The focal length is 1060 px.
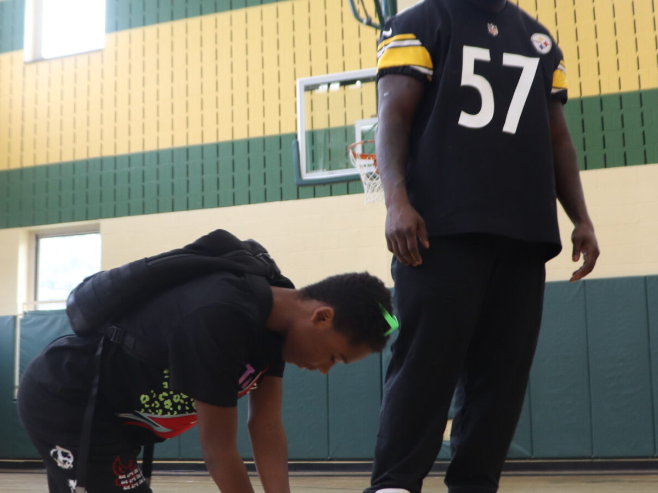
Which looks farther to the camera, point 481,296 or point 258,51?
point 258,51

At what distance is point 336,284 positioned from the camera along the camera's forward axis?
2.19 meters

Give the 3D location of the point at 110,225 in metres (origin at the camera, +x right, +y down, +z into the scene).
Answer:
(-2.19, -0.21, 10.46)

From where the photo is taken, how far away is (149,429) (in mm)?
2397

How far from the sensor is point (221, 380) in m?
2.04

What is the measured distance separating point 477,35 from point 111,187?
26.3 feet

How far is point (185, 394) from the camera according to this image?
7.55 ft

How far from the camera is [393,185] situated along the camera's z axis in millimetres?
2796

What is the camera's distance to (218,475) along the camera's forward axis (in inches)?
80.5

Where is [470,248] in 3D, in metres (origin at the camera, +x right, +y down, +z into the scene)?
(0.36, 0.00, 2.78)

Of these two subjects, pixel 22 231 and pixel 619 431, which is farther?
pixel 22 231

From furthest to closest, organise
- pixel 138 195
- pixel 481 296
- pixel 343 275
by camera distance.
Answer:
pixel 138 195, pixel 481 296, pixel 343 275

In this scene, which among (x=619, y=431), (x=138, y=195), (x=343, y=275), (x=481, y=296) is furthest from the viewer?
(x=138, y=195)

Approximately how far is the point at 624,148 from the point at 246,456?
14.3 feet

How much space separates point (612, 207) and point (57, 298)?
5.49 meters

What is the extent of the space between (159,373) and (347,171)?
6.38 m

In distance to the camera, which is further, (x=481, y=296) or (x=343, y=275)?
(x=481, y=296)

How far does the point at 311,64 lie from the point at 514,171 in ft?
23.9

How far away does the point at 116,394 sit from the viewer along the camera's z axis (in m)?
2.33

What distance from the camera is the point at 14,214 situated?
35.7 feet

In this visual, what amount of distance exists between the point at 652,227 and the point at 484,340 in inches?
251

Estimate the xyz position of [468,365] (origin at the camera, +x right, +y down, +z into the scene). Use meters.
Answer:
(0.38, 0.32, 2.95)

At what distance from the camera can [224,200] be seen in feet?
33.0
